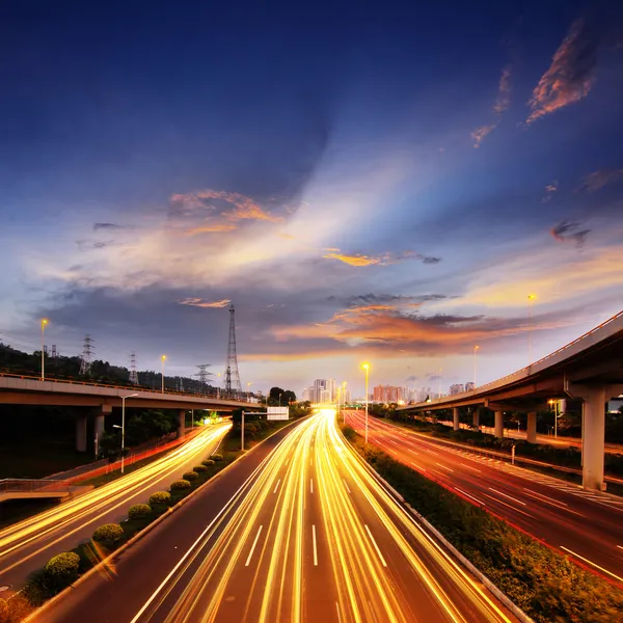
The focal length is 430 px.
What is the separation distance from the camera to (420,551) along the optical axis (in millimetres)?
21797

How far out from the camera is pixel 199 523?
2717 cm

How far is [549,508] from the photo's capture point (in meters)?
32.8

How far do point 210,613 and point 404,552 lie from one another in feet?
34.3

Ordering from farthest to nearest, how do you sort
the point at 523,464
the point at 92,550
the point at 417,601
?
the point at 523,464
the point at 92,550
the point at 417,601

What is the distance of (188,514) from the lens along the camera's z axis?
2958 centimetres

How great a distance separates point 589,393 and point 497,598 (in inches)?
1277

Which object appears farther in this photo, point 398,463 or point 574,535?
point 398,463

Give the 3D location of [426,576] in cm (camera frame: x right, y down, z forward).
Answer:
(499, 1153, 1869)

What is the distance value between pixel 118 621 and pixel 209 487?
80.8ft

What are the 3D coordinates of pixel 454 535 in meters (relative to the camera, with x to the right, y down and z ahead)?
(7.69, 12.06, 23.17)

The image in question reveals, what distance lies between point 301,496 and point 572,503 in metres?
22.0

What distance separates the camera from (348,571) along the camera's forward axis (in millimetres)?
19250

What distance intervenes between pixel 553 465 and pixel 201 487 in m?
43.7

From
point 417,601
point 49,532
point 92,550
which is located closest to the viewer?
point 417,601

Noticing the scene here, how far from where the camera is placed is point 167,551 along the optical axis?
2203cm

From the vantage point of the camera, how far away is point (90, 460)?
60531 mm

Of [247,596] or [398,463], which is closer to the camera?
[247,596]

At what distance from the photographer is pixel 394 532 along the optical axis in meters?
25.1

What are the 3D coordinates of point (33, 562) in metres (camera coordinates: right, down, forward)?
(-14.35, 12.96, 22.22)

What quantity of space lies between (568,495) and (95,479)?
46540 mm

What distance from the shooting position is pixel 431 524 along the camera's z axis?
26016 mm
